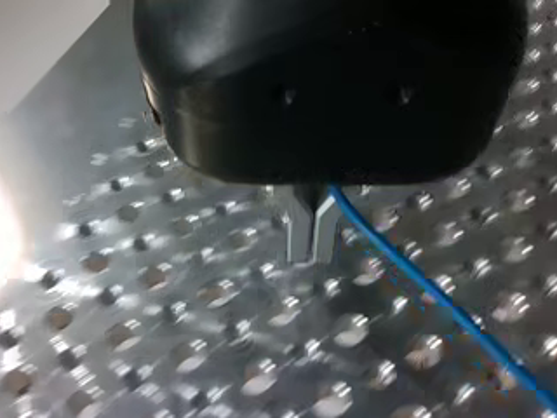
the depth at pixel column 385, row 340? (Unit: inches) 5.7 in
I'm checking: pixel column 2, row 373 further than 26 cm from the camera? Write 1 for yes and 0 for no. 0
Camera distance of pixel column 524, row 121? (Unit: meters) 0.197 m
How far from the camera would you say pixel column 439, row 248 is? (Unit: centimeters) 16.4 cm
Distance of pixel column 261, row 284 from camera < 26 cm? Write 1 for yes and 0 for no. 1
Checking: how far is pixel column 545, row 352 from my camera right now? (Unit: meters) 0.141 m
